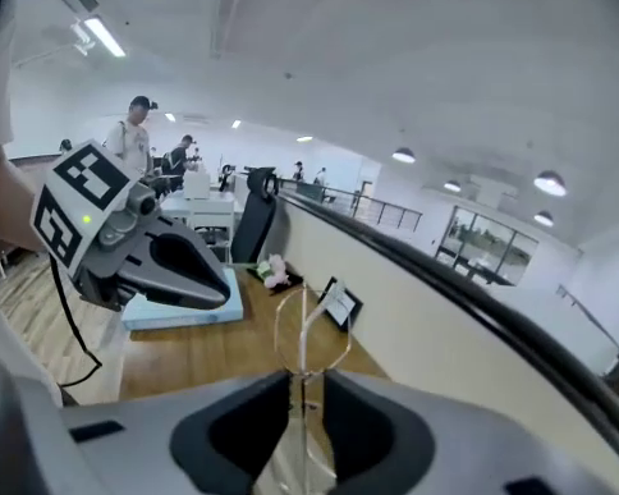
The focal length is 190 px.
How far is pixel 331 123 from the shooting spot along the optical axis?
4124mm

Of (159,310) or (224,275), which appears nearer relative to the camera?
(224,275)

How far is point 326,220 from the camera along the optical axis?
2.339 ft

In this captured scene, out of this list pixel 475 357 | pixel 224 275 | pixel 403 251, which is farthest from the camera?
pixel 403 251

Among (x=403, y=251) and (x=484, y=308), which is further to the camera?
(x=403, y=251)

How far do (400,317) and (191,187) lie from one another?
1.958 metres

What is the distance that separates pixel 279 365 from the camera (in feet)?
1.316

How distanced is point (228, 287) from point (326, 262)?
52.7 cm

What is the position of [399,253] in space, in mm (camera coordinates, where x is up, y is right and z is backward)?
(-13, 233, -471)

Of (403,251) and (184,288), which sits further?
(403,251)

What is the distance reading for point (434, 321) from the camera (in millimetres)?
347

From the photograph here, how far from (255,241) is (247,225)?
0.199 m

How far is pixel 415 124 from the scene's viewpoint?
13.170ft

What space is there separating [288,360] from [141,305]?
16.72 inches

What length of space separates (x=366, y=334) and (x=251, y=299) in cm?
38.2

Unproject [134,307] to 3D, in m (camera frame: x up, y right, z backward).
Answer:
(-0.146, -0.467, -0.392)

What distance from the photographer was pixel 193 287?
0.532 feet

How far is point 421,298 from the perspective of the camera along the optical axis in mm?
381

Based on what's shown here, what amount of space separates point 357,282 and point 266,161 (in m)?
6.527

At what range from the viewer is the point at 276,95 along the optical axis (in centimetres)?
347.9

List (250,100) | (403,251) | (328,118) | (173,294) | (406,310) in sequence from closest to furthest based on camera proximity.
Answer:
(173,294)
(406,310)
(403,251)
(250,100)
(328,118)

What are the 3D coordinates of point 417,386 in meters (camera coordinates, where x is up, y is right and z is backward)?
(-0.321, 0.257, -0.347)

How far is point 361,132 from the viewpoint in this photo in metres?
4.394
